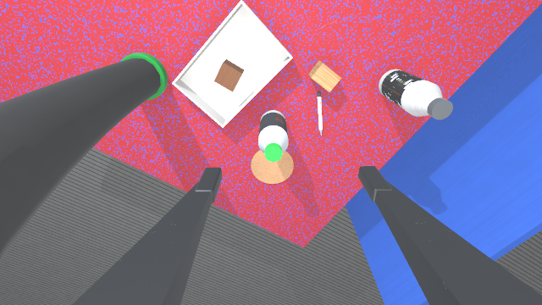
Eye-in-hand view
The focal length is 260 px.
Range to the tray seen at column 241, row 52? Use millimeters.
501 mm.
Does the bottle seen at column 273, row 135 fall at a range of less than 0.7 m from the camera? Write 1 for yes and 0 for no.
1
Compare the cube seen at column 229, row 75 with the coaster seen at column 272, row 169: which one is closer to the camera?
It looks like the cube is nearer.
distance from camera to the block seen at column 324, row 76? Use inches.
It's roughly 19.2 in from the lens.
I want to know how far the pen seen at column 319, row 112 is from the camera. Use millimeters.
Depth: 552 mm.
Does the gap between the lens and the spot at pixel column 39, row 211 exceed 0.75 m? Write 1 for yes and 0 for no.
1
